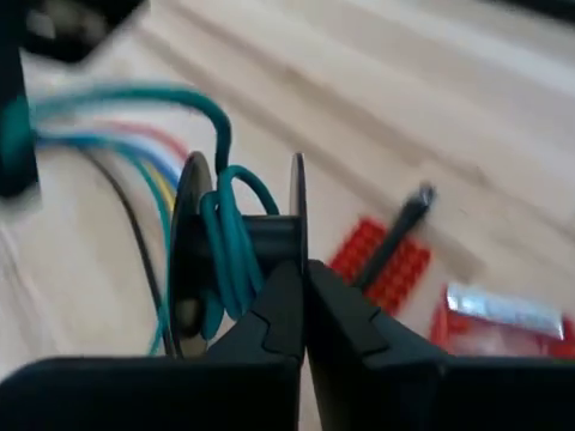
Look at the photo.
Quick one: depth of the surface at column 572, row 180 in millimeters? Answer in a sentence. It's about 234 mm away.
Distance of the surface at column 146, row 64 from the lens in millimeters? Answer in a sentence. The depth is 370 mm.
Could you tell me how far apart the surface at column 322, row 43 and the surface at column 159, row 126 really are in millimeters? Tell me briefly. Somewhere around 156 mm.
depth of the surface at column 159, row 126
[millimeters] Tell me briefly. Roughly 326 mm.
